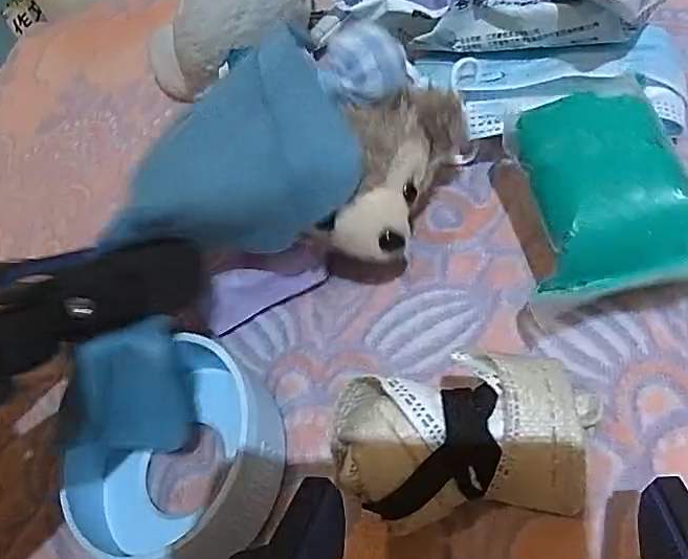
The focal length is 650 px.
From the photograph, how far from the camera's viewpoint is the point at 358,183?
0.165 m

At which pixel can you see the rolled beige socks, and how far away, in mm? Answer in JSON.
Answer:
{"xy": [469, 433], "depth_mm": 123}

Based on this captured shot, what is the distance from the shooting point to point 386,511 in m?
0.125

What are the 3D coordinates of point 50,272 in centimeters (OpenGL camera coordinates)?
(-7.1, 0.3, -14.4)

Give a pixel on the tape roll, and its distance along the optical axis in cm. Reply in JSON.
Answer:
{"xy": [165, 475], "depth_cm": 17.6}

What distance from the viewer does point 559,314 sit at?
0.156m

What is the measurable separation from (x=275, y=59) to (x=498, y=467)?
0.375ft

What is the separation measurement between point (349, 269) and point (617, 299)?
0.079 meters

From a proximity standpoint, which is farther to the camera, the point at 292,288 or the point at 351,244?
the point at 292,288

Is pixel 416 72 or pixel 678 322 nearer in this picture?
pixel 678 322

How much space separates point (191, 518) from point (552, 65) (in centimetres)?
17.2

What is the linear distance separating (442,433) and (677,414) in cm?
5.5

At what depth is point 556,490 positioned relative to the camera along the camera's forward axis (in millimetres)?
123

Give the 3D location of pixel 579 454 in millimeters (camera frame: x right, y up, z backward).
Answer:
(46, -35, -119)

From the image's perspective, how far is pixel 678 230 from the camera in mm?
134

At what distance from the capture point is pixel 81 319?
14.3cm

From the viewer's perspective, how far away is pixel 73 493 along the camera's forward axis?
165 millimetres

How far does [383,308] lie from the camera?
7.10 inches

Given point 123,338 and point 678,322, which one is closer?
point 678,322
